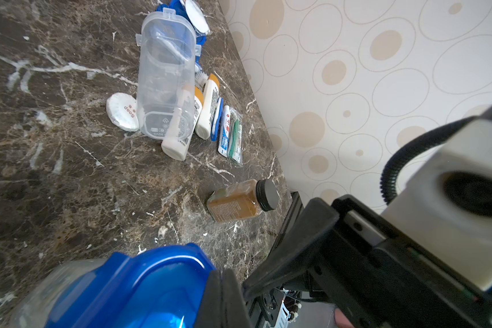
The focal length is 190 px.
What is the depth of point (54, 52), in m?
0.20
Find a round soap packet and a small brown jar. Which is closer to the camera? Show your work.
Round soap packet: pixel (122, 111), depth ≈ 23.2 cm
Small brown jar: pixel (239, 200), depth ≈ 28.1 cm
Compare the depths: 23.2 < 28.1
Closer: round soap packet
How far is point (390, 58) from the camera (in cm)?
46.7
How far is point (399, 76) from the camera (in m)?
0.47
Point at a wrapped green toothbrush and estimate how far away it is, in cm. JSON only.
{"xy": [235, 134], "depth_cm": 41.2}
